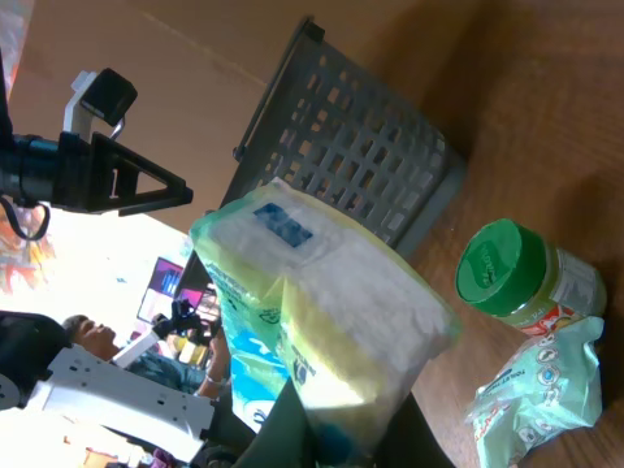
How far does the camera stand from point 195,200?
3.398ft

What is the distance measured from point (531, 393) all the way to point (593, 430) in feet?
0.147

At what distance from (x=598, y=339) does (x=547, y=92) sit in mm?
318

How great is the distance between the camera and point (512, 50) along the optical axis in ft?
1.998

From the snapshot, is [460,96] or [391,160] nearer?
[391,160]

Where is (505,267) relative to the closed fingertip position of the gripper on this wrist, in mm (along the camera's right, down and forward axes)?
(122, -12, 177)

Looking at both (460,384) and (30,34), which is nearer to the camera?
(460,384)

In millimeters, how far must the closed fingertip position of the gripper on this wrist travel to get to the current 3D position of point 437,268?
459

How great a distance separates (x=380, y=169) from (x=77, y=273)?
2.757 m

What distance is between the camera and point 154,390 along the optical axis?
0.521 m

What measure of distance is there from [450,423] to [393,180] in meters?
0.305

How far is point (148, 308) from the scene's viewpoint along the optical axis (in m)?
2.839

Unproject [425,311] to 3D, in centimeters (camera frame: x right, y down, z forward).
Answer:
(2.2, 1.5, 8.1)

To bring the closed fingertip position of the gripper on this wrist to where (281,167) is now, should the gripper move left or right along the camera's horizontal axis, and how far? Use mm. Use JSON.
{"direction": "left", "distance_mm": 44}

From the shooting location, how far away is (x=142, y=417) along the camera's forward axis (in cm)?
50.0

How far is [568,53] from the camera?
0.465 meters

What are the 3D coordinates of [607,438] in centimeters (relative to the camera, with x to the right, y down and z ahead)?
(17.8, 12.4, 24.0)

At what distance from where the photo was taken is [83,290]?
111.20 inches

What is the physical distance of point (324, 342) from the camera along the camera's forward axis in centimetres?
7.6

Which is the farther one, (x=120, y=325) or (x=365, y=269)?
(x=120, y=325)

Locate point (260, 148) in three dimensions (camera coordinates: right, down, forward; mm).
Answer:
(-60, -102, 510)

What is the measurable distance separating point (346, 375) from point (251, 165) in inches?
18.40

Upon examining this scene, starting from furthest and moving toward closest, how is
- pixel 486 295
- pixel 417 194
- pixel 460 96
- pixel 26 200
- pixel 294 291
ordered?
pixel 460 96 > pixel 417 194 > pixel 26 200 > pixel 486 295 > pixel 294 291

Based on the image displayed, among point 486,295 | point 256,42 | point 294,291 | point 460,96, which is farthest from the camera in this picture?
point 256,42

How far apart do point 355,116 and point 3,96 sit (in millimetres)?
348

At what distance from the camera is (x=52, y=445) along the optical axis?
2913 mm

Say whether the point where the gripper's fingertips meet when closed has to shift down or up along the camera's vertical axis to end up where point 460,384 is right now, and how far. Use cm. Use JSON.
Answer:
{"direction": "down", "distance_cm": 10.7}
